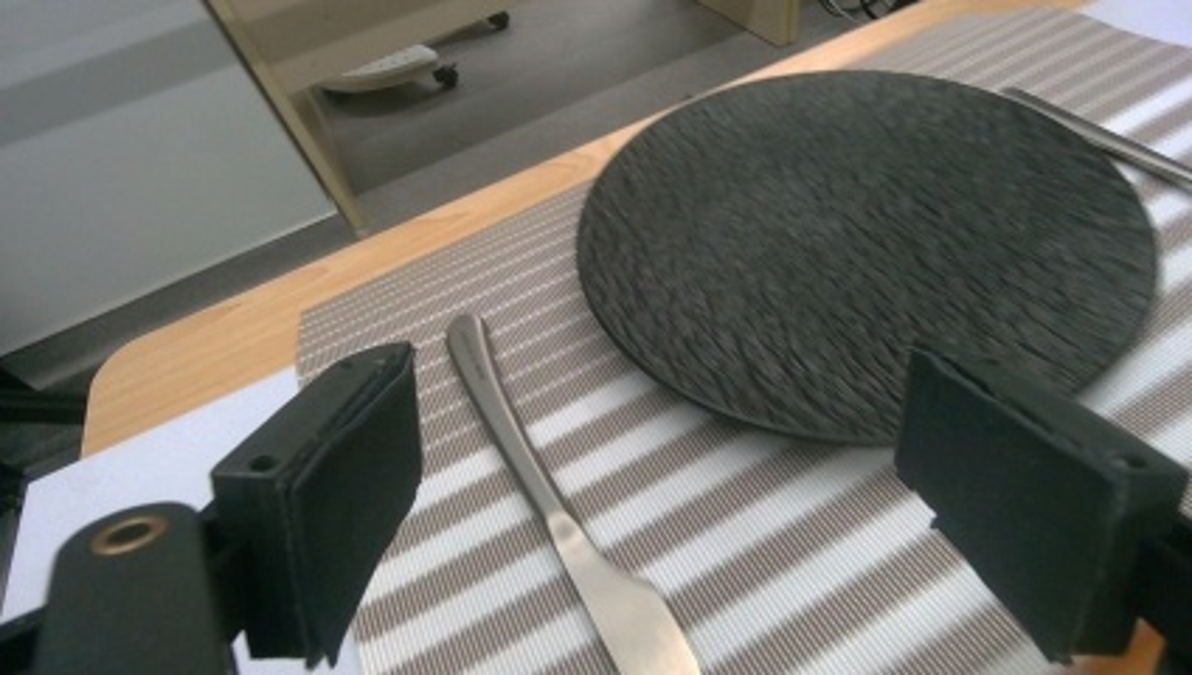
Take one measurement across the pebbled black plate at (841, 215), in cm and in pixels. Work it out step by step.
Real size ~ 19.9 cm
Edges: (577, 258), (1154, 258)
Size in the image = 1154 - 577 = 577 px
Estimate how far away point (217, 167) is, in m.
1.119
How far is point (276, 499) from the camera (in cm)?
6.2
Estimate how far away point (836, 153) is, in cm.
27.9
